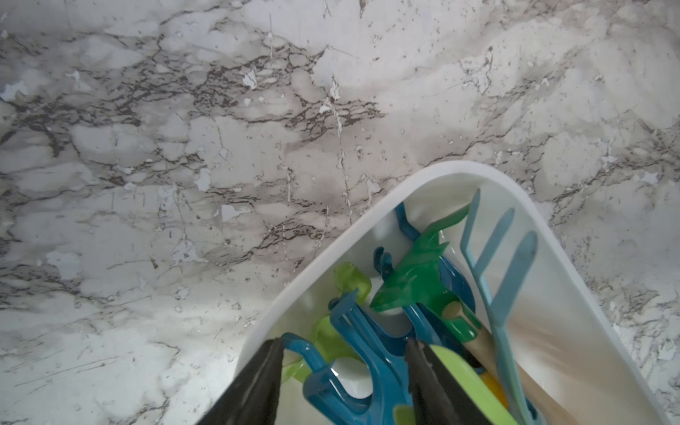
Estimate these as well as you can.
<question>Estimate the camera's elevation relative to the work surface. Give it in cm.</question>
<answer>15.8 centimeters</answer>
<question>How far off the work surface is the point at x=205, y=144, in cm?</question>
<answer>0.0 centimeters</answer>
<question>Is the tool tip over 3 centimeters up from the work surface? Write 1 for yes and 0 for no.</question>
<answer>1</answer>
